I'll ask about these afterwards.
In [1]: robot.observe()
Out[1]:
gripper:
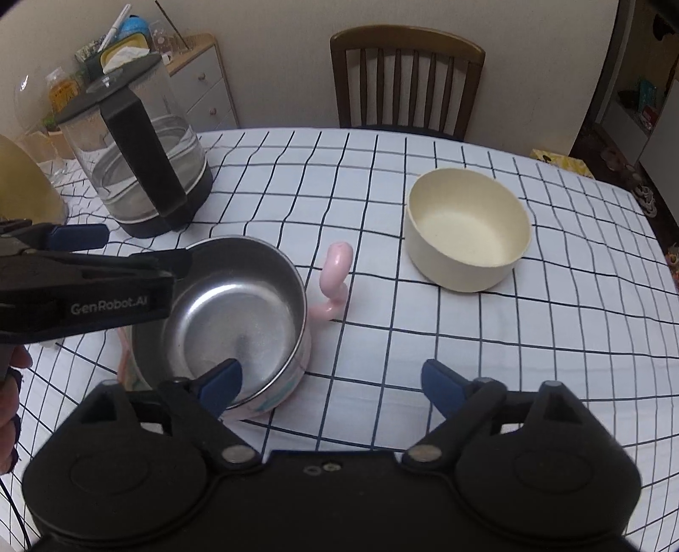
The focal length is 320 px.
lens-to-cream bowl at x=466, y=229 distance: 0.29 meters
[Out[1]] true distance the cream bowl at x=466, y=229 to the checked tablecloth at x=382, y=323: 0.13 meters
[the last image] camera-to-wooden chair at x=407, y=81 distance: 0.82 meters
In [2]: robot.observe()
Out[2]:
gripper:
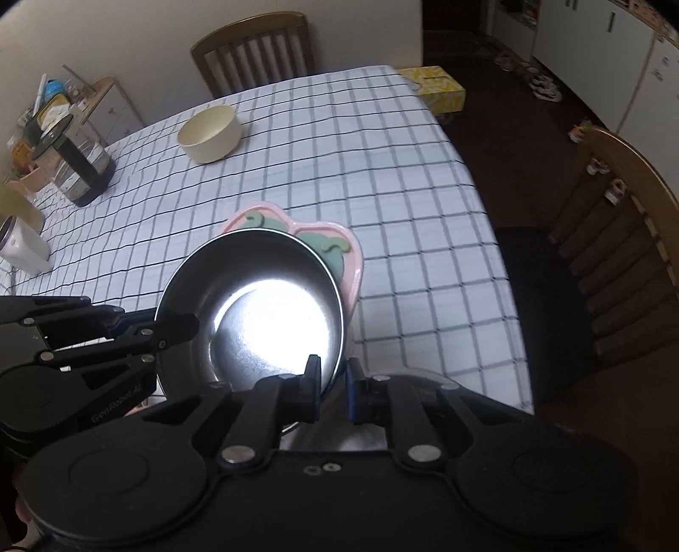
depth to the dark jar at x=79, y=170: 0.42 meters
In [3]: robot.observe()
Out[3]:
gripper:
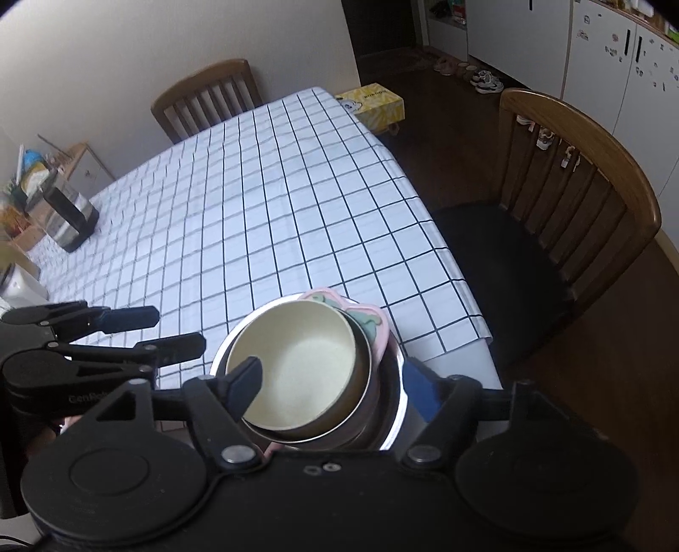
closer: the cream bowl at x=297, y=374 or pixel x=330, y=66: the cream bowl at x=297, y=374
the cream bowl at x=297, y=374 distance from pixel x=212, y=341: 0.16 meters
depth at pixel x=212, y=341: 0.37 meters
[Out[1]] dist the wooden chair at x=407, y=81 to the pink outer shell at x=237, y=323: 0.95 meters
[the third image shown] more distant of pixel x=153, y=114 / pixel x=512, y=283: pixel x=153, y=114
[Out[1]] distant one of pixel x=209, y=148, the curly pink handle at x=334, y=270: pixel x=209, y=148
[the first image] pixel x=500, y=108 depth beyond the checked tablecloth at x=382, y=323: 0.57 meters
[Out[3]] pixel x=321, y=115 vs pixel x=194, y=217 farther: pixel x=321, y=115
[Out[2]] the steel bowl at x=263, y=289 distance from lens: 0.19 meters
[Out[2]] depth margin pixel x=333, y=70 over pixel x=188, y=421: 1.03 meters
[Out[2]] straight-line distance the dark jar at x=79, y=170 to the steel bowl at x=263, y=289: 0.53 meters
